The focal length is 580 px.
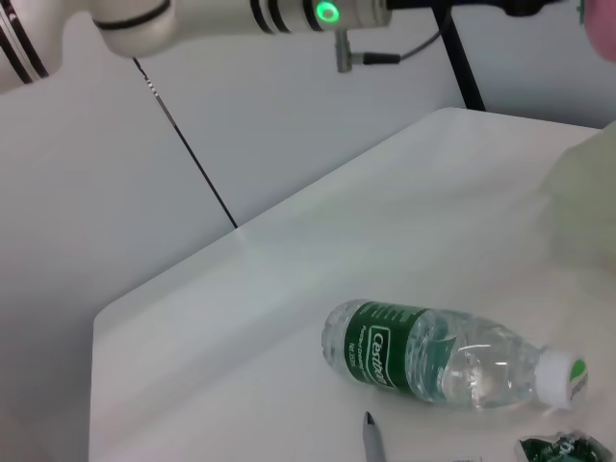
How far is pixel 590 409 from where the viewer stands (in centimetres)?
33.8

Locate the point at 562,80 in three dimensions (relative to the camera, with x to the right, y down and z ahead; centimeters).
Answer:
(28.8, -17.6, 68.3)

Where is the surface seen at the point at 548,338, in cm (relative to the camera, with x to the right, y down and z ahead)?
(15.8, 7.2, 39.9)

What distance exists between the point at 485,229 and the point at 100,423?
406 mm

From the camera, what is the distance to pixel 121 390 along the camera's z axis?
1.943ft

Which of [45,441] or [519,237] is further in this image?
[45,441]

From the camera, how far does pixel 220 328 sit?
60.9 cm

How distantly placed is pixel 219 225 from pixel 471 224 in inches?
15.70

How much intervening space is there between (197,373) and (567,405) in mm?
344

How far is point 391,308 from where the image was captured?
40.7cm

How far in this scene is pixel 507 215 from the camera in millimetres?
550

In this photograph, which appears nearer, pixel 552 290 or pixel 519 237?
pixel 552 290

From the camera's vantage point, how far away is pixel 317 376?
47.1cm

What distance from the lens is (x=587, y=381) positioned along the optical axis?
35.5 centimetres

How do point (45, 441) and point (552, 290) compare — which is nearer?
point (552, 290)

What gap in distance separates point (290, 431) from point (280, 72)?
514 millimetres

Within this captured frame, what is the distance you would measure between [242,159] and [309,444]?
0.488m

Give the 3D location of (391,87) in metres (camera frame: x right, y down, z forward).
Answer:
(0.112, -0.211, 0.851)

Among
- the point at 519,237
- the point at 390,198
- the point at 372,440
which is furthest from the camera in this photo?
the point at 390,198

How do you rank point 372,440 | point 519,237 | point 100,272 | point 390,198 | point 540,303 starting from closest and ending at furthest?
point 372,440 < point 540,303 < point 519,237 < point 390,198 < point 100,272

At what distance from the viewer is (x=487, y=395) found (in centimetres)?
34.5

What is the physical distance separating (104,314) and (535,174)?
56.1 centimetres

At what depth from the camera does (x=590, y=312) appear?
0.402 meters
